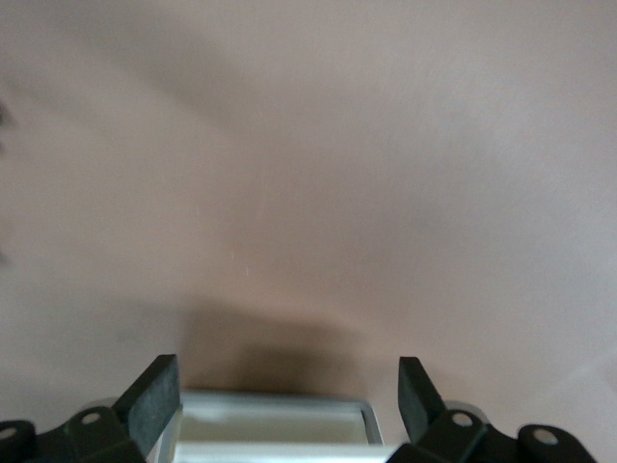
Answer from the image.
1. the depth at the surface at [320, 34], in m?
around 0.27 m
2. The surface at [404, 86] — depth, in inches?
around 12 in
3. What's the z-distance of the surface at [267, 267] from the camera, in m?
around 0.39 m
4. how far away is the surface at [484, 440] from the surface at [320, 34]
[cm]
around 27 cm
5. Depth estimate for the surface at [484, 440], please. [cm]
around 10 cm
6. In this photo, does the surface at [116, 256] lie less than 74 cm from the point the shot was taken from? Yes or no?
yes
